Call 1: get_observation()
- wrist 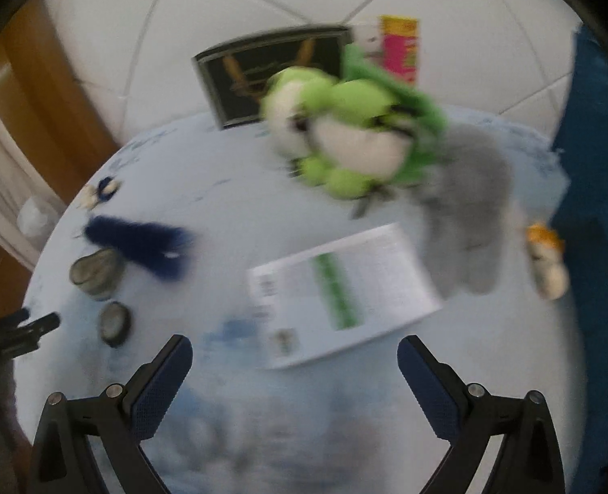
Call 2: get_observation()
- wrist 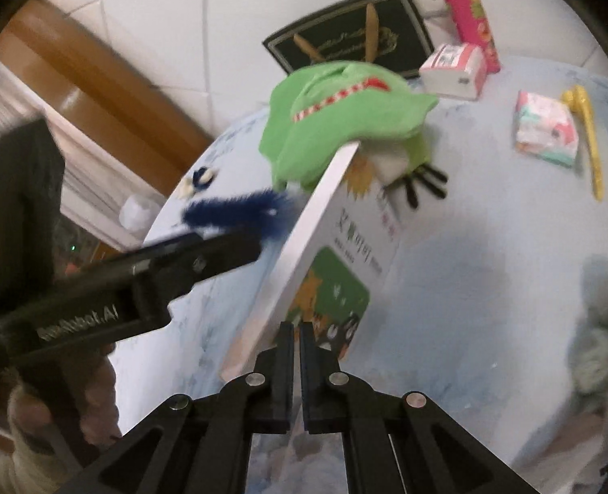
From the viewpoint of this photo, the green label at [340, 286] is 16 cm away.
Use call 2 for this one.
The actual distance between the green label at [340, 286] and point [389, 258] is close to 7 cm.
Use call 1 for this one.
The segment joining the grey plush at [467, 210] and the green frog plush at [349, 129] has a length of 14 cm.
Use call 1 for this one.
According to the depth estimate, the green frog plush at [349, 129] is 22 cm from the camera.
